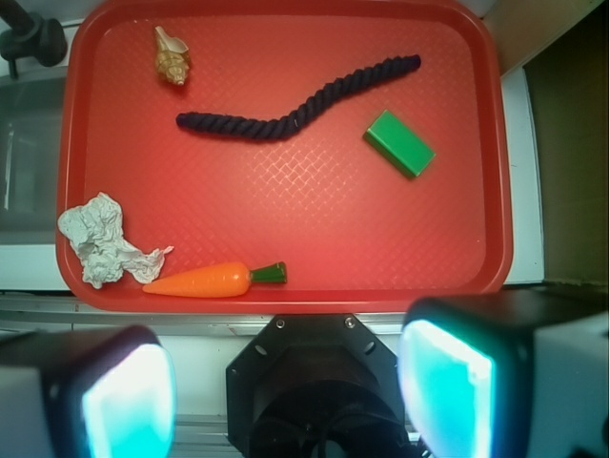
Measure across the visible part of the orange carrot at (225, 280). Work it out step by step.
True size ≈ 12.6 cm
Edges: (143, 289), (286, 274)
Size in pixels = √((286 − 143)² + (289 − 274)²) = 144 px
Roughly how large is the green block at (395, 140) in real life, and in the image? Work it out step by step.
True size ≈ 6.1 cm
Edges: (375, 122), (425, 168)
Size in pixels = √((425 − 375)² + (168 − 122)²) = 68 px
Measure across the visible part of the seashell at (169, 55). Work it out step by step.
True size ≈ 2.7 cm
Edges: (156, 56), (188, 55)
Size in pixels = √((188 − 156)² + (56 − 55)²) = 32 px
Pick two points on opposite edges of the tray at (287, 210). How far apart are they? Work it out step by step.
True size ≈ 41.0 cm
Edges: (61, 156), (507, 156)
Size in pixels = 507 − 61 = 446 px
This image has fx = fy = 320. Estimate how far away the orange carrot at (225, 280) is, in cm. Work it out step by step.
Distance from the camera = focal length × true size ÷ size in pixels = 320 × 12.6 ÷ 144 = 28.0 cm
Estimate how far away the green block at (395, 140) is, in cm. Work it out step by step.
Distance from the camera = focal length × true size ÷ size in pixels = 320 × 6.1 ÷ 68 = 28.7 cm
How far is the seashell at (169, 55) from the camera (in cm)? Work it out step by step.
Distance from the camera = focal length × true size ÷ size in pixels = 320 × 2.7 ÷ 32 = 27.0 cm
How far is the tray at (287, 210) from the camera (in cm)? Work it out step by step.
Distance from the camera = focal length × true size ÷ size in pixels = 320 × 41.0 ÷ 446 = 29.4 cm
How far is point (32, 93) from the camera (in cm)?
29.1
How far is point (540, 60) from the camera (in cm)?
27.8
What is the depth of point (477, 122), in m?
0.293
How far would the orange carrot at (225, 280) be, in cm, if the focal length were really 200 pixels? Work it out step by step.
Distance from the camera = focal length × true size ÷ size in pixels = 200 × 12.6 ÷ 144 = 17.5 cm
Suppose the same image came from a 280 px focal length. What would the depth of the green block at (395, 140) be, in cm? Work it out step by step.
Distance from the camera = focal length × true size ÷ size in pixels = 280 × 6.1 ÷ 68 = 25.1 cm
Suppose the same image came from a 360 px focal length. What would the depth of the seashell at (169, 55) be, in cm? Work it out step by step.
Distance from the camera = focal length × true size ÷ size in pixels = 360 × 2.7 ÷ 32 = 30.4 cm
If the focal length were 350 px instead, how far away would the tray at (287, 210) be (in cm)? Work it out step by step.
Distance from the camera = focal length × true size ÷ size in pixels = 350 × 41.0 ÷ 446 = 32.2 cm
